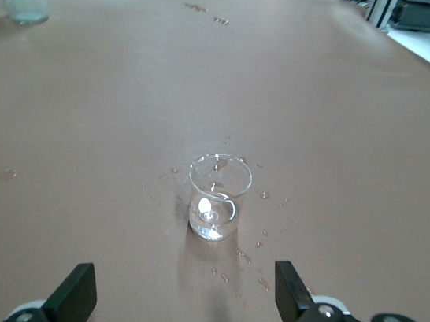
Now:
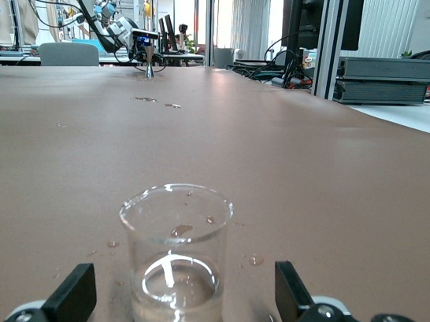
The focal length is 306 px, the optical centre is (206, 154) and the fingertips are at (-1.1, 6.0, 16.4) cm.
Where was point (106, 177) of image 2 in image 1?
[164, 110]
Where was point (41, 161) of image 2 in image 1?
[113, 86]
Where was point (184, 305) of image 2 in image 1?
[217, 219]
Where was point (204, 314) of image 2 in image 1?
[227, 226]
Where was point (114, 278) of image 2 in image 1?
[176, 194]
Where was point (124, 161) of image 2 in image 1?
[178, 94]
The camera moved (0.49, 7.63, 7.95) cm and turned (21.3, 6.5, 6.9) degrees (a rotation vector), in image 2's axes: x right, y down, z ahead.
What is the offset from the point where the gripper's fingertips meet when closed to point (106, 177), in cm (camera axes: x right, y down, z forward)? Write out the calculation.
Match in image 1: (164, 110)
Lens distortion: small
Corrected for the turn = (164, 110) rotated by (-21.3, -6.5, -6.9) degrees = (128, 233)
Disparity in y = 233 − 177 = 56 px
Pixels from centre = 233 − 154 = 79 px
Depth = (focal length × move down − pixels from centre × move ahead) / disparity = (306 × 7.63 − 79 × 7.95) / 56 = (2334.78 − 628.05) / 56 = 1706.73 / 56 = 30.5 cm
Right of the camera = (x − centre x) × depth / focal length = (106 − 206) × 30.5 / 306 = -10.0 cm
Down from the camera = (y − centre y) × depth / focal length = (177 − 154) × 30.5 / 306 = 2.3 cm
Offset = (right, down, depth) − fingertips = (-10.0, 2.3, 30.5) − (-1.1, 6.0, 16.4) = (-8.9, -3.7, 14.1) cm
Between the fingers? no
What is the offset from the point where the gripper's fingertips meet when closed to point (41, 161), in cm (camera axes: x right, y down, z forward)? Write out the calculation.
Match in image 1: (113, 86)
Lens distortion: small
Corrected for the turn = (113, 86) rotated by (-21.3, -6.5, -6.9) degrees = (73, 215)
Disparity in y = 215 − 161 = 54 px
Pixels from centre = 215 − 154 = 61 px
Depth = (focal length × move down − pixels from centre × move ahead) / disparity = (306 × 7.63 − 61 × 7.95) / 54 = (2334.78 − 484.95) / 54 = 1849.83 / 54 = 34.3 cm
Right of the camera ≈ -18.7 cm
Down from the camera ≈ 0.7 cm
Offset = (right, down, depth) − fingertips = (-18.7, 0.7, 34.3) − (-1.1, 6.0, 16.4) = (-17.6, -5.3, 17.9) cm
Between the fingers? no
